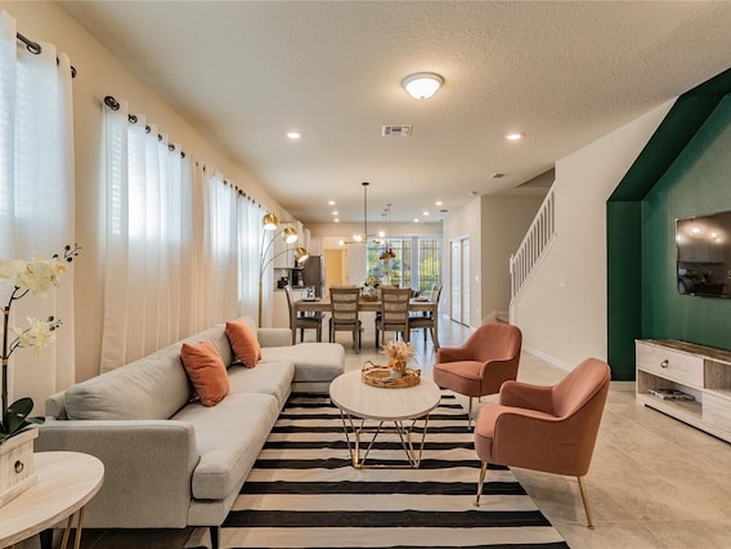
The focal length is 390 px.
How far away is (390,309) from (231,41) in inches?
165

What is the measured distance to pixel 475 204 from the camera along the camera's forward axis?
8.17 m

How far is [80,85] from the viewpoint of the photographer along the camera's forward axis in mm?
2293

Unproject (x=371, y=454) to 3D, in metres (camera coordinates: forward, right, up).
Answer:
(2.74, 0.04, -1.27)

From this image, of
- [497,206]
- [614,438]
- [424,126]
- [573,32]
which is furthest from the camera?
[497,206]

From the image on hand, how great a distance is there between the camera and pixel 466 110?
3.52m

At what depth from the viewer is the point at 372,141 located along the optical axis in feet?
14.3

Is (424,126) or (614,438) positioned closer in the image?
(614,438)

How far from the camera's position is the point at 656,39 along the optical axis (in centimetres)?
249

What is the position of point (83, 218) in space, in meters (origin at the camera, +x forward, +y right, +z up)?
(2.28, -1.68, 0.33)

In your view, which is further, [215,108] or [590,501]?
[215,108]

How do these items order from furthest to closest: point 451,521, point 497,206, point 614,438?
point 497,206
point 614,438
point 451,521

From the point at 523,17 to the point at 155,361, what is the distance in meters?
3.05

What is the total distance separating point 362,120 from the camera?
375cm

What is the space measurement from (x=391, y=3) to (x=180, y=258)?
2.56 m

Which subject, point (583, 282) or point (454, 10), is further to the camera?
point (583, 282)

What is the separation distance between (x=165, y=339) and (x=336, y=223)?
29.1 feet

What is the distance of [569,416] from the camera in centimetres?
203

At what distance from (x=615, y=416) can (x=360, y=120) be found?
361 centimetres

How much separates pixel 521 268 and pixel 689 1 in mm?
4679

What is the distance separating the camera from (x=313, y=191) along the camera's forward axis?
7.17 m

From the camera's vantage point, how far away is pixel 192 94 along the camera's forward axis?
10.4ft

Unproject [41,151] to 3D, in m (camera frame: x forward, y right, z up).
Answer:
(1.90, -1.60, 0.61)
